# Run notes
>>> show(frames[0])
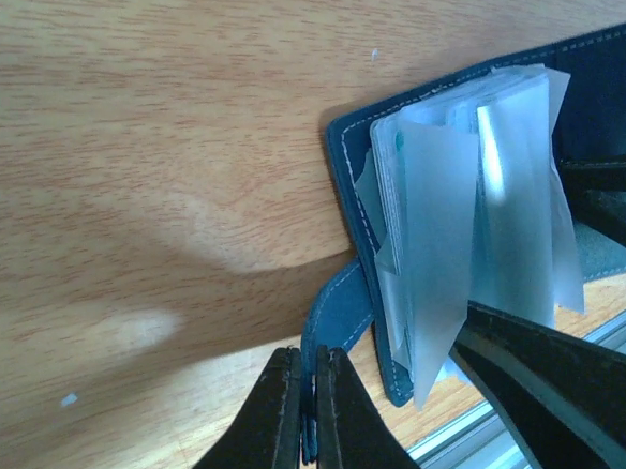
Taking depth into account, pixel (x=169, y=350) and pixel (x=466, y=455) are 6.7 inches apart.
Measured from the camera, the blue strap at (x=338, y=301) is 4.7 inches away.
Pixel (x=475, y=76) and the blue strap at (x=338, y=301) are 3.5 inches apart.
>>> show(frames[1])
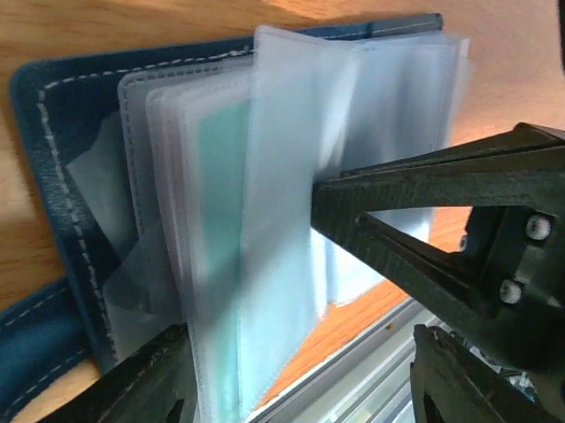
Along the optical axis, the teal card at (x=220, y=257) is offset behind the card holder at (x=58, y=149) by 0.9 inches.
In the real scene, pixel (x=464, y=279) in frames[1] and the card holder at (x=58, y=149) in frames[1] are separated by 4.7 inches, point to point.
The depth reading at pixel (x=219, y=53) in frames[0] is 3.7 inches.
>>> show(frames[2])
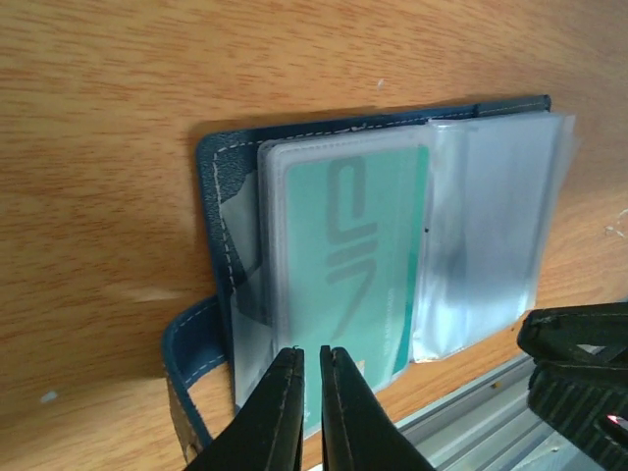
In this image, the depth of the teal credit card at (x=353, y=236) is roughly 4.3 inches.
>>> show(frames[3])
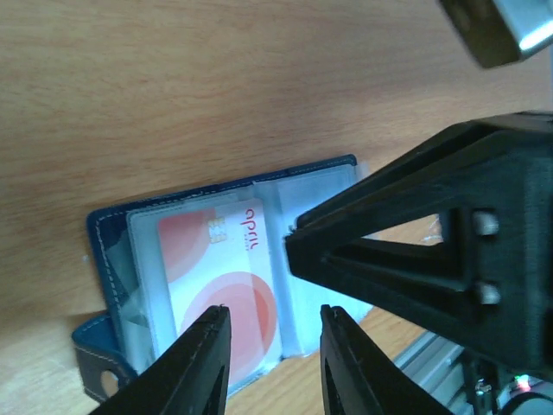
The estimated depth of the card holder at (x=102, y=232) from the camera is 5.2 inches.
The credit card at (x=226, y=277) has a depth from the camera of 6.2 inches.
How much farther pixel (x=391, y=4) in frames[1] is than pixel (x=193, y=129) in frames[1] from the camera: 2.5 inches.
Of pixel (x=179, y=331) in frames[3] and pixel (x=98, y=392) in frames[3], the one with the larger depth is pixel (x=179, y=331) in frames[3].
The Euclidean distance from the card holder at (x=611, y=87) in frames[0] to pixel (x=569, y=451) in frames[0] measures 5.3 inches.
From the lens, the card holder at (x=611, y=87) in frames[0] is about 6.4 inches away.
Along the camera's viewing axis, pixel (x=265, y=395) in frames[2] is 2.7 inches out.
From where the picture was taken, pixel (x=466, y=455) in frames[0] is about 8.1 inches away.
